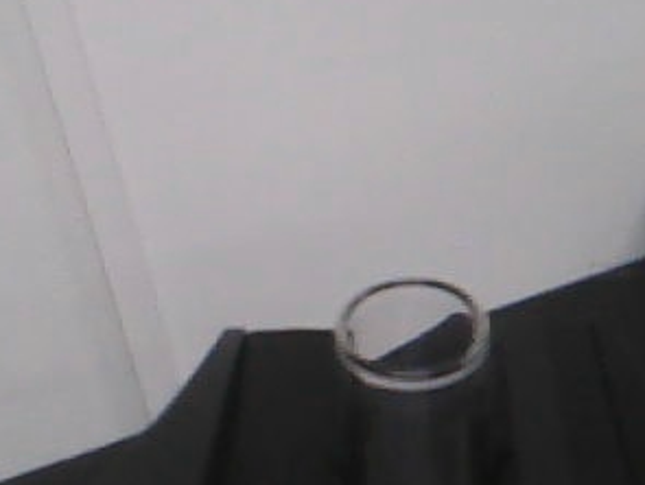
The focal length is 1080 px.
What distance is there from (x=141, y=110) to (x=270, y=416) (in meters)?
0.639

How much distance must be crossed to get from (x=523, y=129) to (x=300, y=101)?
0.182 meters

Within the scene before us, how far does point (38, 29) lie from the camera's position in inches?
26.98

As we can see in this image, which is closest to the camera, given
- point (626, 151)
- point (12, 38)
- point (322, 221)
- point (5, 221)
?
point (12, 38)

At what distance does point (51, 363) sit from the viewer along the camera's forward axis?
780mm

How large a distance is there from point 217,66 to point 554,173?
28.5 centimetres

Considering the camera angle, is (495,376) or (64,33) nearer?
(495,376)

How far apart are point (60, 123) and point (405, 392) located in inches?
25.26

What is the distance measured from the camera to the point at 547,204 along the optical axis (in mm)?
849

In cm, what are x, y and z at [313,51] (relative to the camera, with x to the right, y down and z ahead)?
(-0.6, -13.3, 74.6)

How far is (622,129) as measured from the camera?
84.2 centimetres

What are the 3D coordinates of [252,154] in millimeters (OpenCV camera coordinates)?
(-49, -62, 762)

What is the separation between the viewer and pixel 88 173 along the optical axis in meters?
0.730

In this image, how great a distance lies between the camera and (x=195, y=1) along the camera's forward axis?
0.709 m

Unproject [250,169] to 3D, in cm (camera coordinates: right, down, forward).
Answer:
(-5.0, -5.2, 76.6)

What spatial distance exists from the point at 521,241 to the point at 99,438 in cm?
35.0

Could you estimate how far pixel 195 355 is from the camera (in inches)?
31.89

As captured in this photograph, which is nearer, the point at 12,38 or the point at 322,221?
the point at 12,38

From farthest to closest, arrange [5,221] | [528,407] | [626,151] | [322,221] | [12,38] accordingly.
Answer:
[626,151]
[322,221]
[5,221]
[12,38]
[528,407]

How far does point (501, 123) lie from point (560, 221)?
0.105 meters

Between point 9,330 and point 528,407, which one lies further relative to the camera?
point 9,330

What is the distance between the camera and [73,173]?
0.729 metres

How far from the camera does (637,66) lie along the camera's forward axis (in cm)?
82.4
